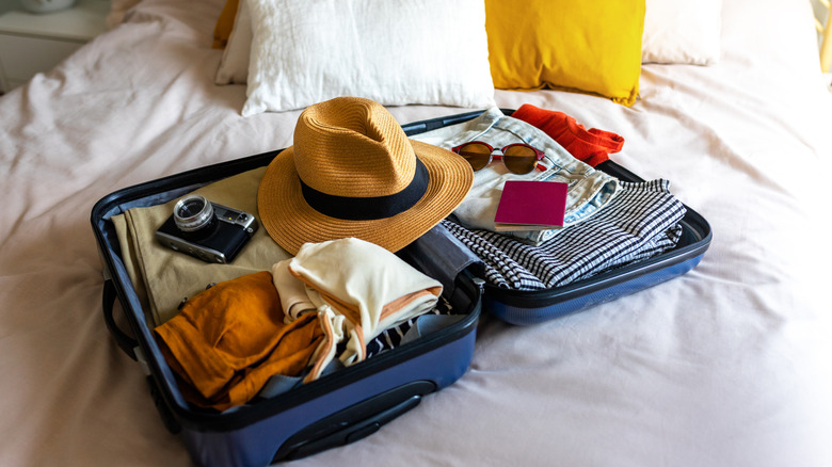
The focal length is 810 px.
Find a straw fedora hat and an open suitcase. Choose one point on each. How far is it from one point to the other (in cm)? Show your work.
Straw fedora hat: at (357, 180), depth ≈ 131.3 cm
Open suitcase: at (364, 380), depth ≈ 106.6 cm
Offset in the image plane ≈ 27.9 cm
Depth offset = 131.3 - 106.6 = 24.7 cm
Straight-line distance = sqrt(offset in the image plane^2 + depth offset^2) = sqrt(27.9^2 + 24.7^2) = 37.3 cm
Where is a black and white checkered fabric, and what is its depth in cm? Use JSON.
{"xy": [584, 241], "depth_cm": 130.1}
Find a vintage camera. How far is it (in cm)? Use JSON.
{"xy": [206, 229], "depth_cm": 130.0}
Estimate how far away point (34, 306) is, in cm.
130.1
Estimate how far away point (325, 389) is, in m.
1.037
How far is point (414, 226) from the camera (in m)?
1.320
